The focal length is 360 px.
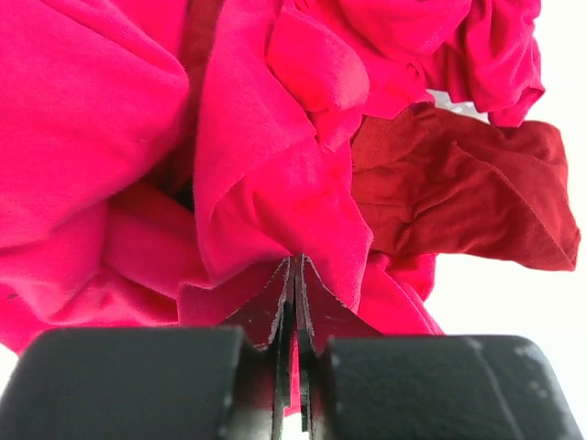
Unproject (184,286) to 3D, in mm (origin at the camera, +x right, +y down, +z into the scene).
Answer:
(-40, 23, 128)

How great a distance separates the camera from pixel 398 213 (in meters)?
0.300

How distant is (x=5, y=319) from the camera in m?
0.176

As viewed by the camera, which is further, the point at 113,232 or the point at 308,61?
the point at 308,61

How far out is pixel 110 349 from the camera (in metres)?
0.033

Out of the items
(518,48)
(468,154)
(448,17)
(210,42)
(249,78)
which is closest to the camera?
(249,78)

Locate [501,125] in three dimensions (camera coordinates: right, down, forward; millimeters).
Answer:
(169, -80, 296)

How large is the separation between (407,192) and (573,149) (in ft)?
0.620

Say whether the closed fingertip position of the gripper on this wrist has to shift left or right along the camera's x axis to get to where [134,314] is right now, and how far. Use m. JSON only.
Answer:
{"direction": "left", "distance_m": 0.059}

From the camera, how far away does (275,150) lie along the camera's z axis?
12.9 centimetres

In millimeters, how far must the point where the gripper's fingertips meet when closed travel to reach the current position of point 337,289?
20

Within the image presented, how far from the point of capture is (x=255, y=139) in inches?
5.03

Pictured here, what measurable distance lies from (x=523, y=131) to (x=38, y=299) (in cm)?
33.9

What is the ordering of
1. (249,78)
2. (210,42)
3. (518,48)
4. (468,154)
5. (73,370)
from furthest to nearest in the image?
(468,154), (518,48), (210,42), (249,78), (73,370)

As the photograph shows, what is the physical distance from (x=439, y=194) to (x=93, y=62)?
0.847 feet

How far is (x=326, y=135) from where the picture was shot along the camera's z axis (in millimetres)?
205

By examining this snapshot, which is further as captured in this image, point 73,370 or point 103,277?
point 103,277

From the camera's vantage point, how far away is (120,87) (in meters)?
0.101

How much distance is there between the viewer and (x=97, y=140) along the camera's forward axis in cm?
9.9

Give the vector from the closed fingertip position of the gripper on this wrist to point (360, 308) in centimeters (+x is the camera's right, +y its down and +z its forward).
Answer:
(3.8, 3.3, 6.3)

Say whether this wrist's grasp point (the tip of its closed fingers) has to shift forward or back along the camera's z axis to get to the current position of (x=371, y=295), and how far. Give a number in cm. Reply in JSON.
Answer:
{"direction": "forward", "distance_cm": 7.0}

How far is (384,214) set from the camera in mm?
297

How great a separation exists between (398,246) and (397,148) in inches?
3.22

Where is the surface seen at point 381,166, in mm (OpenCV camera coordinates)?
(69, -46, 300)

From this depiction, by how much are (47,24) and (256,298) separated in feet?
0.286

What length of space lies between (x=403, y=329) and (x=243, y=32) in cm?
17.1

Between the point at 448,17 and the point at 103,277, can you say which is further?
the point at 448,17
